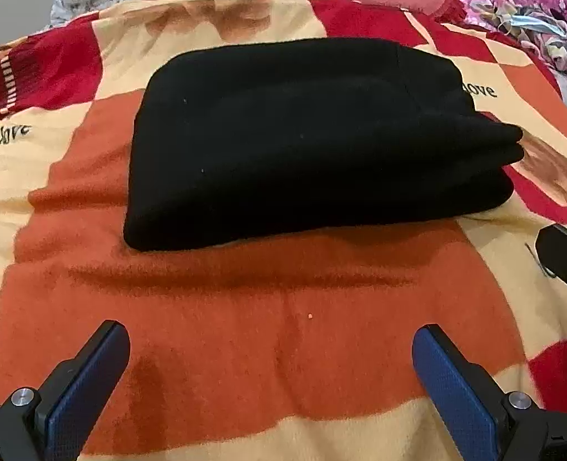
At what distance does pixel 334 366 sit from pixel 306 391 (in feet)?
0.05

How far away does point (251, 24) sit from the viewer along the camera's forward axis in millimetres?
315

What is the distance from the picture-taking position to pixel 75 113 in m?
0.26

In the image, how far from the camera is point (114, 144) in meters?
0.22

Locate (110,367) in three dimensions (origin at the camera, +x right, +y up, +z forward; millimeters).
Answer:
(-53, -42, 89)

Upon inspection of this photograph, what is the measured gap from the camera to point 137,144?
0.15 meters

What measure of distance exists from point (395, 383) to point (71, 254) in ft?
0.50

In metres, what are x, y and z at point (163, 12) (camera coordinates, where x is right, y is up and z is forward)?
(-0.130, 0.242, 0.307)

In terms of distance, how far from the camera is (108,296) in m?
0.13

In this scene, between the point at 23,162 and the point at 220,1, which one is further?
the point at 220,1

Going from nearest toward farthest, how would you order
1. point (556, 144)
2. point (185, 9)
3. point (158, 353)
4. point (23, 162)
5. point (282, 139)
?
1. point (158, 353)
2. point (282, 139)
3. point (23, 162)
4. point (556, 144)
5. point (185, 9)

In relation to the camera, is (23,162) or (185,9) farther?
(185,9)

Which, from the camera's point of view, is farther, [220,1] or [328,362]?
[220,1]

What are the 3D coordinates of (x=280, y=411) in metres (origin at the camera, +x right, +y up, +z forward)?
(0.000, -0.061, 0.103)

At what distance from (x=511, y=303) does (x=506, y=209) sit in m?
0.07

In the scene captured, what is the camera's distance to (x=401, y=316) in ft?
0.43

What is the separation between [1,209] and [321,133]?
19.9 cm

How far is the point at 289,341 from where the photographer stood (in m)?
0.12

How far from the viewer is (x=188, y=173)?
0.13 metres

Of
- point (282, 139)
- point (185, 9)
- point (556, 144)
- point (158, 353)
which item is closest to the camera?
point (158, 353)

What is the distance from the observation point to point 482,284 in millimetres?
144

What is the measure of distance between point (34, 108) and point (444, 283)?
0.38 meters

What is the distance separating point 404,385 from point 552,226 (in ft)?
0.29
